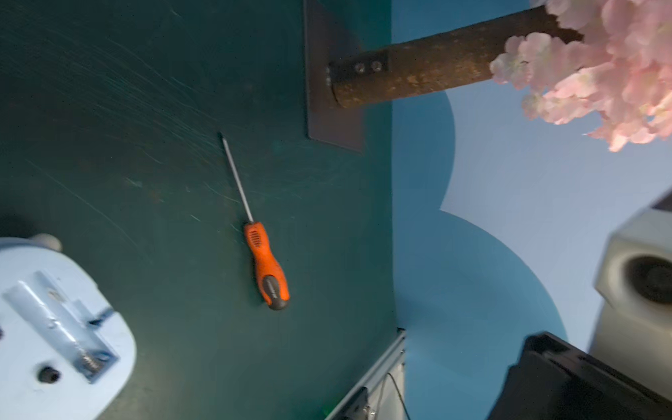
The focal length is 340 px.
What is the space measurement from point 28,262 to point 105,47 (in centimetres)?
13.0

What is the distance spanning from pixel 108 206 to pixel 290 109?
206 mm

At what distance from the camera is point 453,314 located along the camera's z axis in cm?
62.9

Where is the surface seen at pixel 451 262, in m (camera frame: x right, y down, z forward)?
(0.222, 0.097, 0.619)

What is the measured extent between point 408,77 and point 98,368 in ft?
1.163

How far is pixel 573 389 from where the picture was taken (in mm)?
132

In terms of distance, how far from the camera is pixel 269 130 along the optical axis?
0.345 metres

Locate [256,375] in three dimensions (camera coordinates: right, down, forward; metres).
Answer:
(-0.080, 0.156, 0.325)

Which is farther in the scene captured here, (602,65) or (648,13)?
(602,65)

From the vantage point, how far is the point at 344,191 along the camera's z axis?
483mm

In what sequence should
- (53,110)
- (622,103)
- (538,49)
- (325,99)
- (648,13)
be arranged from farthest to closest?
(325,99)
(538,49)
(622,103)
(648,13)
(53,110)

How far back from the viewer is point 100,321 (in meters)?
0.176

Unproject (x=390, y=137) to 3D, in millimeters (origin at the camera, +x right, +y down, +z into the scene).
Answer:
(103, -119, 628)

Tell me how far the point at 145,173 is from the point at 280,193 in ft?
0.462

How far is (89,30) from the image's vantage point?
0.702 feet

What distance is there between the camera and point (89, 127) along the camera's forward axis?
21.1 centimetres

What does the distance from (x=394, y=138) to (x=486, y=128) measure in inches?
6.29

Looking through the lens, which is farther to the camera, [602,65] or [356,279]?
[356,279]

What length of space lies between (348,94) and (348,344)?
332 mm

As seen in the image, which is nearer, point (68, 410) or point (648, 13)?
point (68, 410)

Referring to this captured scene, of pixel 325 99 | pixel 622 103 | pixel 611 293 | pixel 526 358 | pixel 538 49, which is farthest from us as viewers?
pixel 325 99

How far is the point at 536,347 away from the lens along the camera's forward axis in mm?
154

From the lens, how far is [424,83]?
37.4 centimetres
